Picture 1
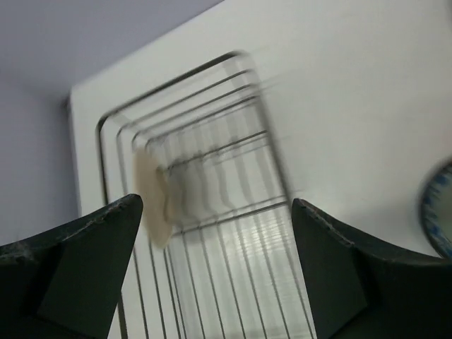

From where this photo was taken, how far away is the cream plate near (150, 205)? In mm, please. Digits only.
366
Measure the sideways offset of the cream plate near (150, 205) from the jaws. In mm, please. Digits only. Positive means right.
-95
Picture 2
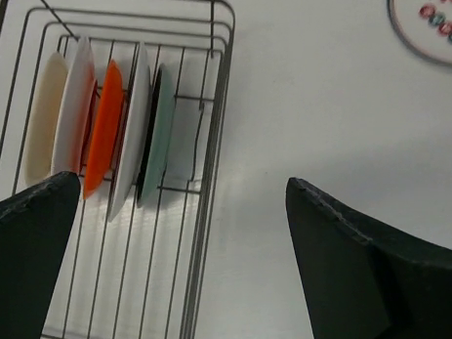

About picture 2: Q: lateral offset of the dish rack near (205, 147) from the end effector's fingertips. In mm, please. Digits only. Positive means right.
16
